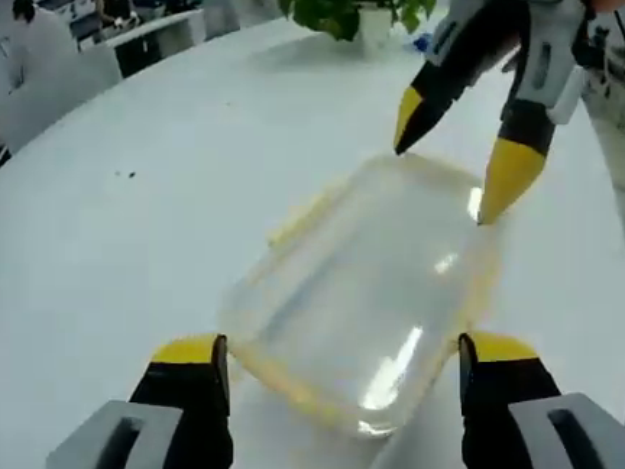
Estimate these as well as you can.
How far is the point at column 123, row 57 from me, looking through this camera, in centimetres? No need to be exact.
roughly 228 centimetres
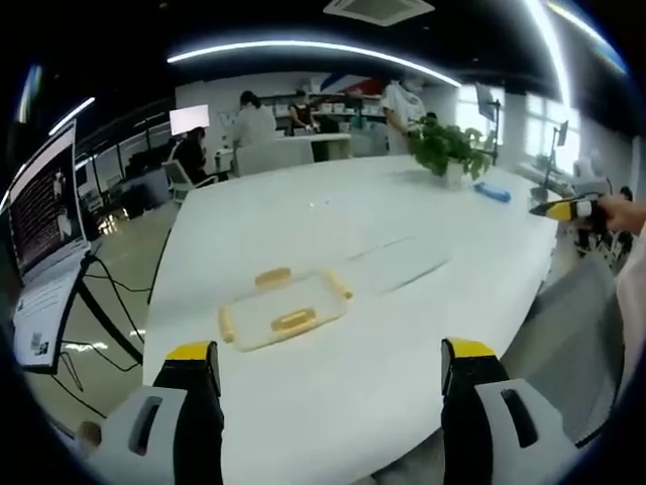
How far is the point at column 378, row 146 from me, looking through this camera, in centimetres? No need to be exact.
roughly 326 centimetres
